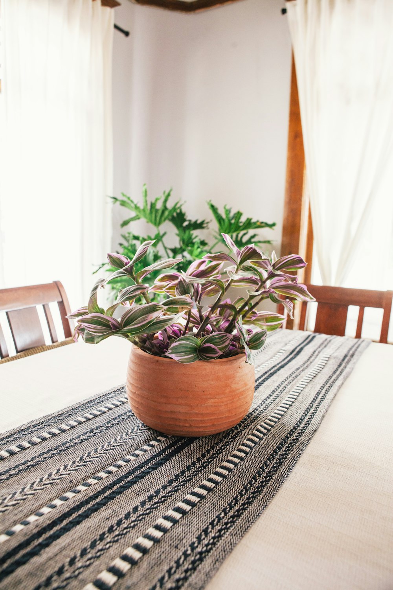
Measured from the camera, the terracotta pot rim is 80.7 cm away.
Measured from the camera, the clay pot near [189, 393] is 80.5 cm away.
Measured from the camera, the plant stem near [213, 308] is 85.6 cm away.
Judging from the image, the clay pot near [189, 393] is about 19.6 cm long.
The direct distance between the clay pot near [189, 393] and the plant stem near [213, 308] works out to 14.4 cm.
